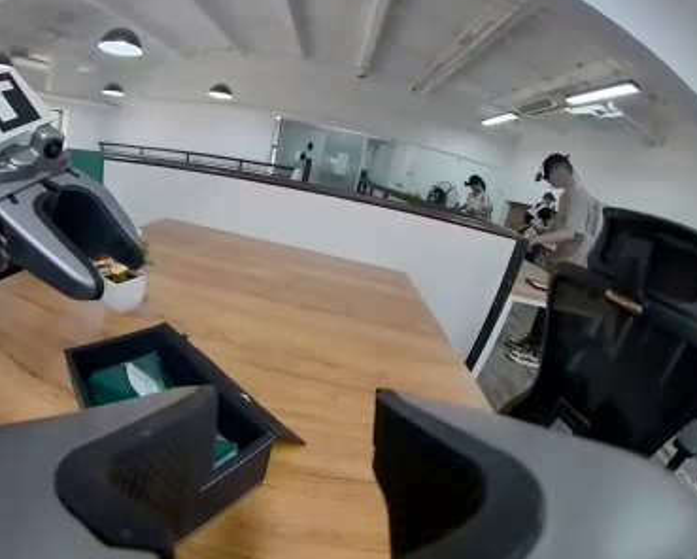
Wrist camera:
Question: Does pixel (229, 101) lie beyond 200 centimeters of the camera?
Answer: yes

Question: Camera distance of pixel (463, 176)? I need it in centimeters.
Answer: 594 centimeters

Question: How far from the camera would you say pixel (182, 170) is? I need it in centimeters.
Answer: 97 centimeters

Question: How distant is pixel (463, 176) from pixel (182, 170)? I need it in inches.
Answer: 243 inches

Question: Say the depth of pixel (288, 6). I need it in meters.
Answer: 3.02 meters

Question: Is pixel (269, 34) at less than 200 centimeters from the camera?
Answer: no

